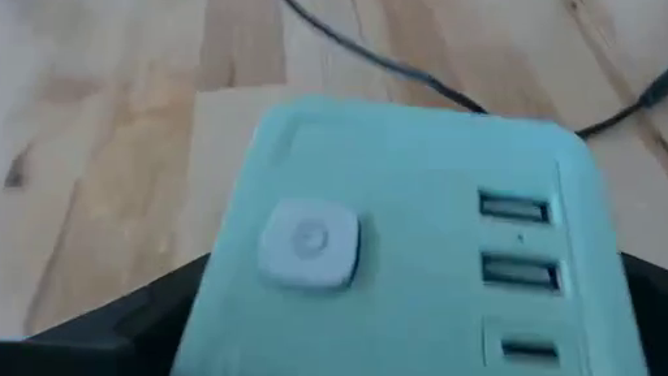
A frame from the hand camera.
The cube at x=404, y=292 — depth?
approximately 6.2 centimetres

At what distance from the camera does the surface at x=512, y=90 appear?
approximately 20.4 centimetres

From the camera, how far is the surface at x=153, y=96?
approximately 20.4 centimetres

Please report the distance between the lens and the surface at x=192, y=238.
approximately 16.5 centimetres

